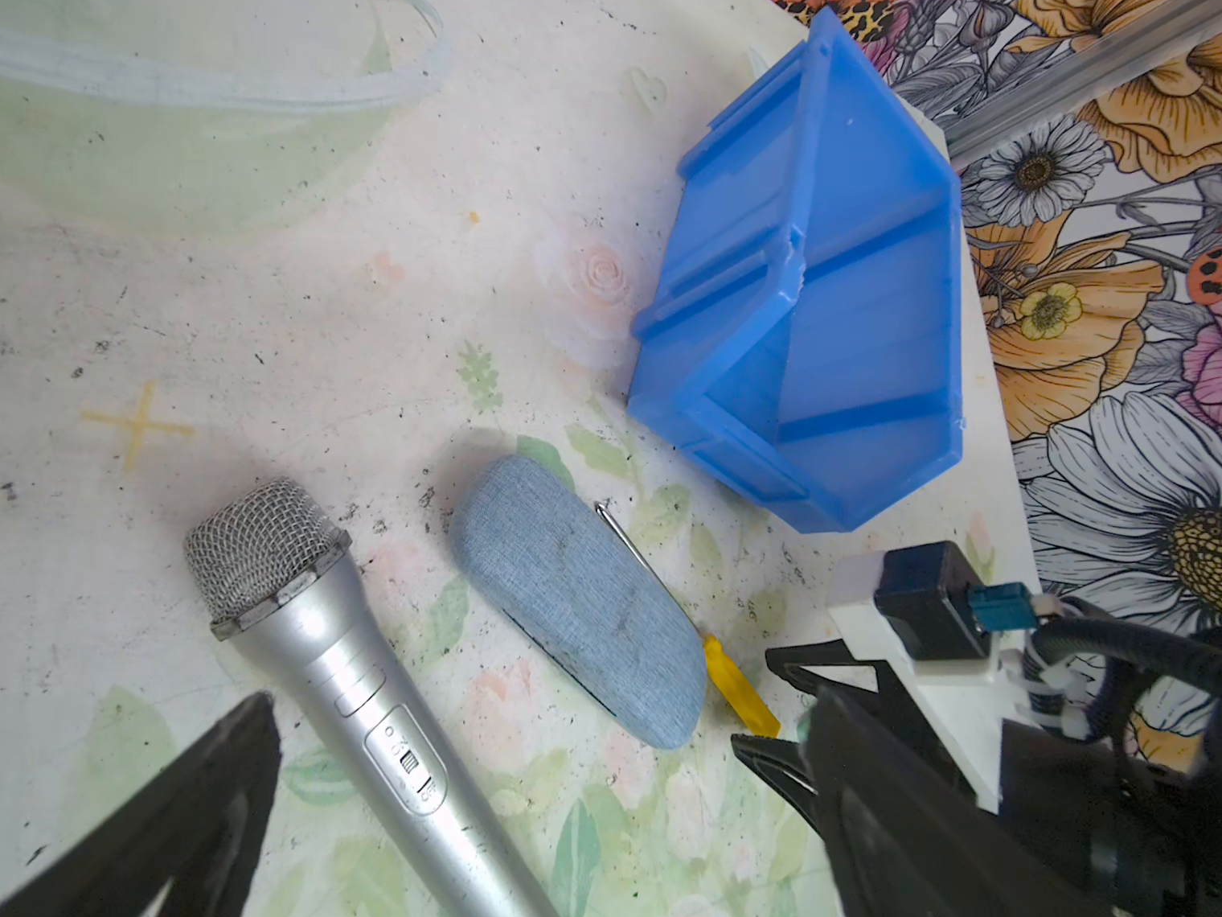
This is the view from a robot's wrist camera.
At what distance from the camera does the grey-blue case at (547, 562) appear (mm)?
234 mm
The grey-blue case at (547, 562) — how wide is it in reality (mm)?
60 mm
